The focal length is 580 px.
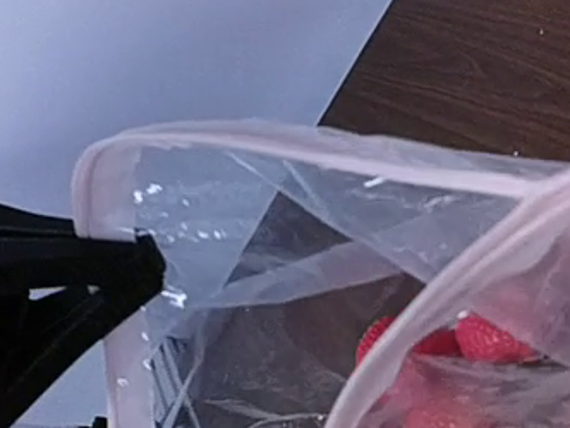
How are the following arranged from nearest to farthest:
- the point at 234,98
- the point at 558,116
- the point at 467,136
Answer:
the point at 558,116 → the point at 467,136 → the point at 234,98

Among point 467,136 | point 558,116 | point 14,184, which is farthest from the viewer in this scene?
point 14,184

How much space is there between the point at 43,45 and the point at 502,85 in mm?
449

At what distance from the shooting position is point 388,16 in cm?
61.5

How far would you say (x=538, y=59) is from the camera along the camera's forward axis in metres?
0.42

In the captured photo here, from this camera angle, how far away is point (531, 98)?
0.41m

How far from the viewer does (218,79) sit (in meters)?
0.65

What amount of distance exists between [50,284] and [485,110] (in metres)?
0.39

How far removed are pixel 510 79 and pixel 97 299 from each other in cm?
39.2

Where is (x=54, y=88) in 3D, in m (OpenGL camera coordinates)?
(-0.246, 0.134, -0.579)

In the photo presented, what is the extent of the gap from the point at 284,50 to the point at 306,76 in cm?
4.3

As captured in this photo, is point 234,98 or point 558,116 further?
point 234,98

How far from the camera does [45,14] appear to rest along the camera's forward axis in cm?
54.6

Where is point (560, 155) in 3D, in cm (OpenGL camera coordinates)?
(19.1, 4.2, -37.4)

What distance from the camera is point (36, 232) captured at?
0.469ft

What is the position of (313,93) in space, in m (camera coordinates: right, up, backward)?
(0.034, 0.145, -0.692)

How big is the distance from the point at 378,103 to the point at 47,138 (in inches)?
13.92

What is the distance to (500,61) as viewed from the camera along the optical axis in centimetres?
45.5

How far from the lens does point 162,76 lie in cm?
61.9

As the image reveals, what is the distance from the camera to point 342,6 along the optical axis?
663 mm

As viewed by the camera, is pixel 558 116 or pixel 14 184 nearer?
pixel 558 116

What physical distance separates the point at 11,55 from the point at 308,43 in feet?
1.10
